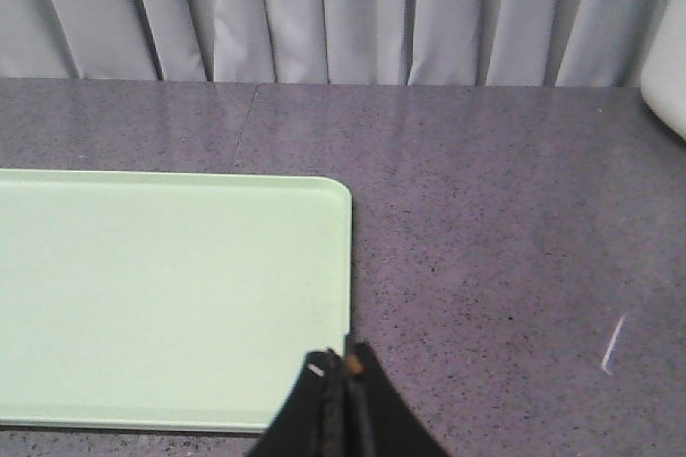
How far does the arm still need to advance before the fingertips are even with the tray at [144, 300]? (in centimeters) Leave out the unit.
26.3
how much to nudge the hand left or right for the tray at [144, 300]
(in centimeters) Leave out the unit. Use signs: + is right.
-13.9
